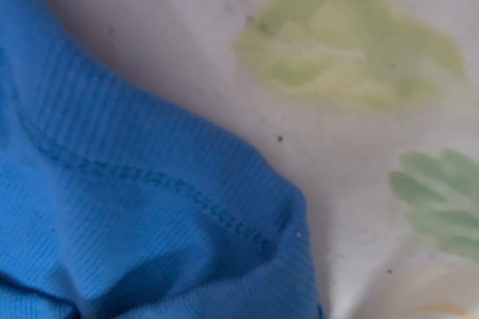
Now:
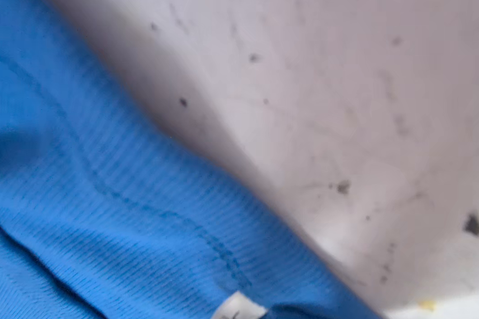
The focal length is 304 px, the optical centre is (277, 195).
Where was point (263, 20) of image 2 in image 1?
out of view
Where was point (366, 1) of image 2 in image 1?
out of view
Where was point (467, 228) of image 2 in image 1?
moved
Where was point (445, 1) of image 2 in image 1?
out of view
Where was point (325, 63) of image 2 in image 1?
out of view
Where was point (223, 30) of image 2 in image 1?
out of view
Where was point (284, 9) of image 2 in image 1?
out of view
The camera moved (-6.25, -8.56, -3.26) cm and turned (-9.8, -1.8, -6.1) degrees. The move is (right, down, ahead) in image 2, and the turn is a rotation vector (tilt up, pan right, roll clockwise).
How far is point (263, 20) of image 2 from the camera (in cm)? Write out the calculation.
In image 1: out of view, so can't triangulate
Estimated depth ≈ 4.8 cm
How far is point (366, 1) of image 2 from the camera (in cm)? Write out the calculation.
In image 1: out of view, so can't triangulate
Estimated depth ≈ 4.3 cm
